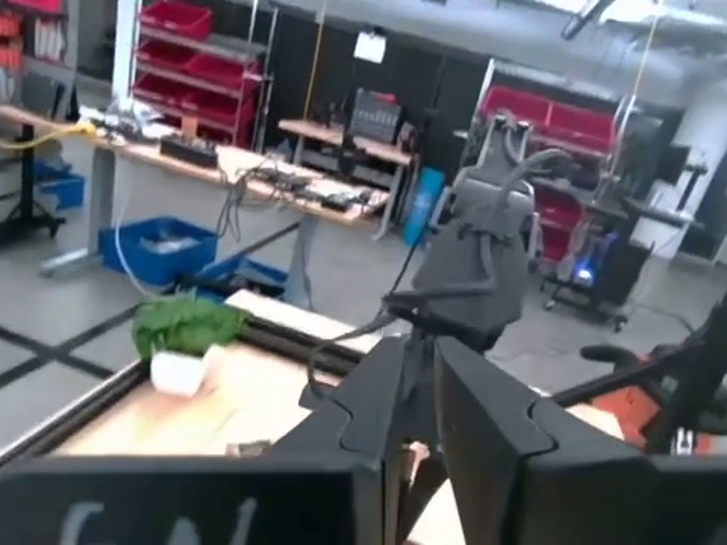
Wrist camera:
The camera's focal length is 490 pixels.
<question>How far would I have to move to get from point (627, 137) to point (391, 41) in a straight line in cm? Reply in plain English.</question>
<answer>Estimated: 227 centimeters.</answer>
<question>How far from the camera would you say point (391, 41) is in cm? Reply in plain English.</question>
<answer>456 centimeters.</answer>
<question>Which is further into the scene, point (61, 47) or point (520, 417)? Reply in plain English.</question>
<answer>The farther one is point (61, 47).</answer>
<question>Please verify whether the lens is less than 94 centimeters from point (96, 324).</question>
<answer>Nope.</answer>
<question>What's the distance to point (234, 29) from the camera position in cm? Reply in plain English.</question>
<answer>Around 480 centimeters.</answer>
